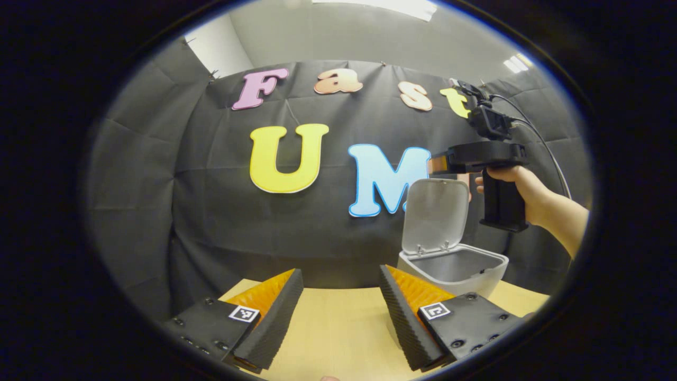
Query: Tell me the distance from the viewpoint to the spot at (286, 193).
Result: Roughly 26.0 inches from the viewpoint.
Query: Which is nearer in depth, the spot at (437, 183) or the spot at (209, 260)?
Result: The spot at (437, 183) is closest.
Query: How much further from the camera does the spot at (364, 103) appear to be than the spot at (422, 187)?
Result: I'd say 12.0 inches.
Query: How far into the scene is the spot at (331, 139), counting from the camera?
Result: 26.8 inches or so.
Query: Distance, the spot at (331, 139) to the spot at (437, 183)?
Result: Straight line: 18.5 inches.
